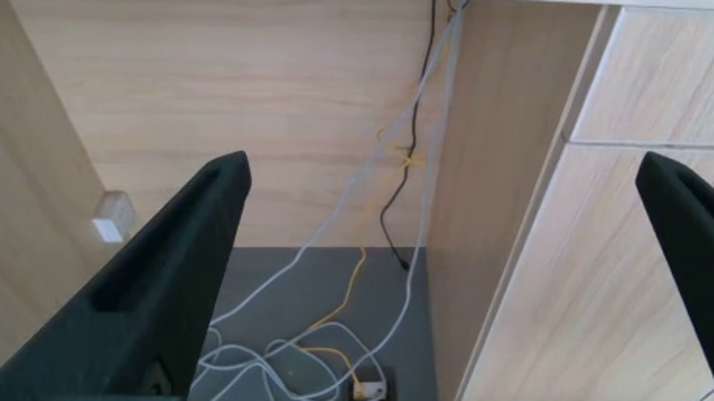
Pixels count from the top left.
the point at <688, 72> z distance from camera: 37.6 centimetres
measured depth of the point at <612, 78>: 38.3 centimetres
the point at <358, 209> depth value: 123.6 centimetres
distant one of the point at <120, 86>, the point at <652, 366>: The point at <120, 86>
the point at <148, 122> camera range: 106.7 centimetres
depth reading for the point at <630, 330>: 67.8 centimetres
